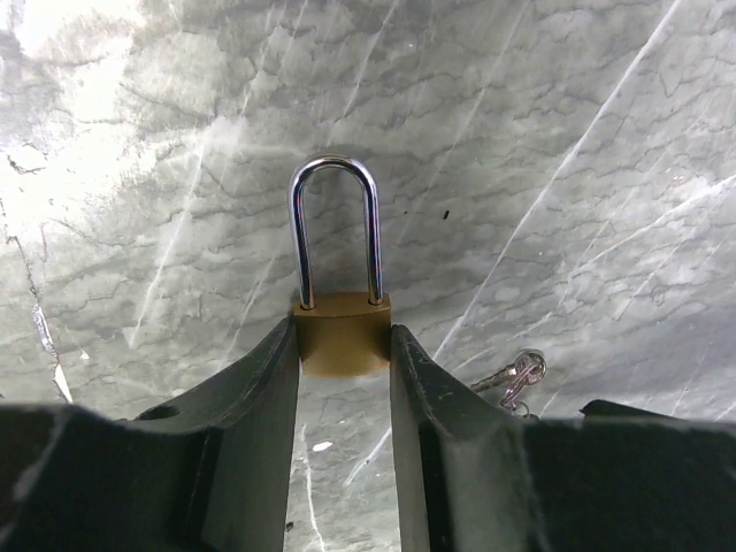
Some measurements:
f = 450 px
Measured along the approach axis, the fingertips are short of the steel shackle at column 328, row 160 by 2.2 cm.
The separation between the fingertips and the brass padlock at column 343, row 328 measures 1.2 cm.
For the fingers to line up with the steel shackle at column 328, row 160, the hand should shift 0.5 cm left.
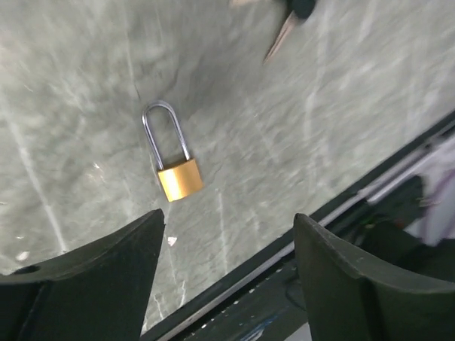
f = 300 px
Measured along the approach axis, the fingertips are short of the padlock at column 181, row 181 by 6.1 cm.
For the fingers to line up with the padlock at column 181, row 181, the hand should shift 3.9 cm left.
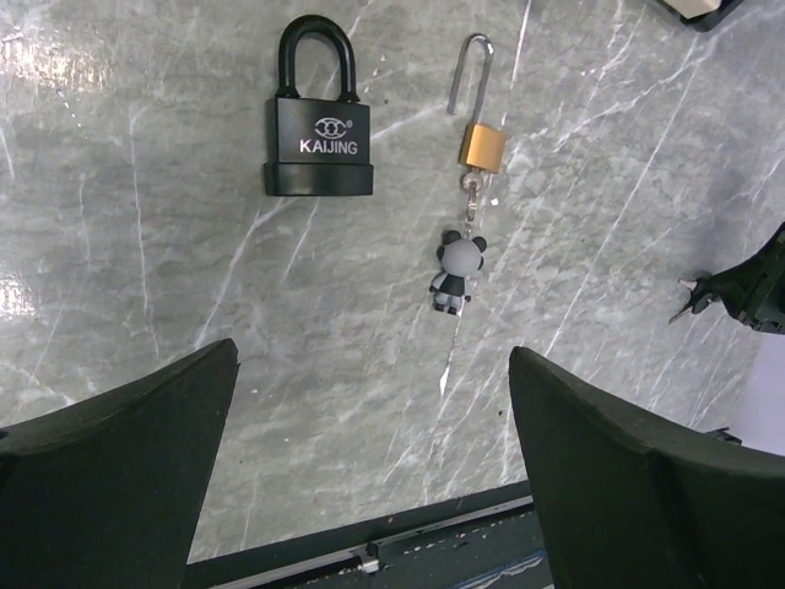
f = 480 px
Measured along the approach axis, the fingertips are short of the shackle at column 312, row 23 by 17.2 cm.
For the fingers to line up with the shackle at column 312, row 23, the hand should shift 3.5 cm left.
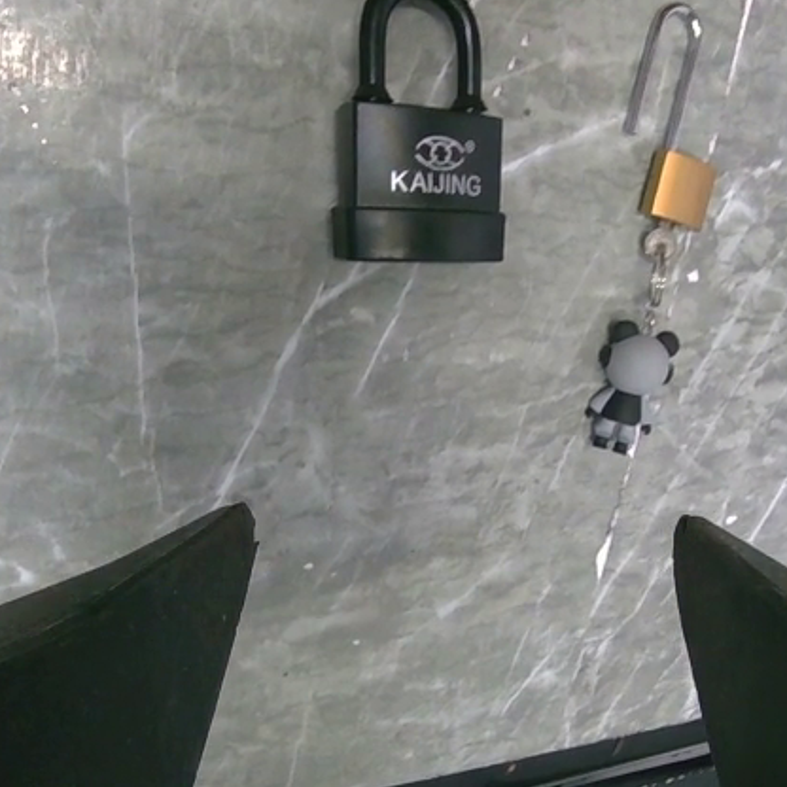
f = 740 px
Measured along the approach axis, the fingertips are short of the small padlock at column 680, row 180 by 19.3 cm.
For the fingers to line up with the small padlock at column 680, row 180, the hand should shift 8.0 cm right.
